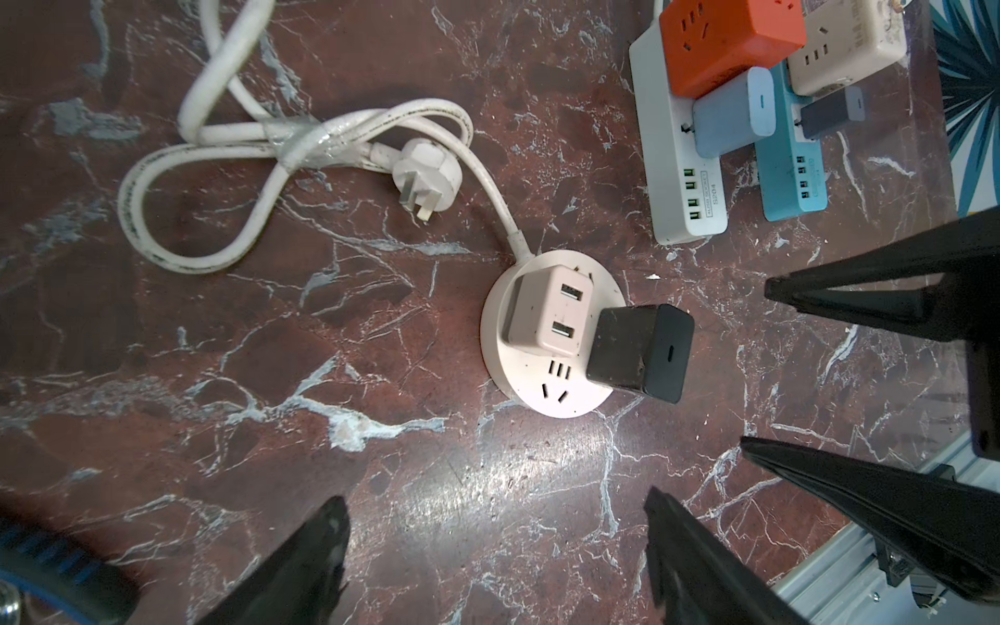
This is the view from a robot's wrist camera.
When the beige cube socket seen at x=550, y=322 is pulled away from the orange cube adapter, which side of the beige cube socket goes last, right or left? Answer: Right.
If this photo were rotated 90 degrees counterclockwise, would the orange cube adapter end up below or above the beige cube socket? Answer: Above.
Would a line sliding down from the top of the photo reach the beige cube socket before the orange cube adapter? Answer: No.
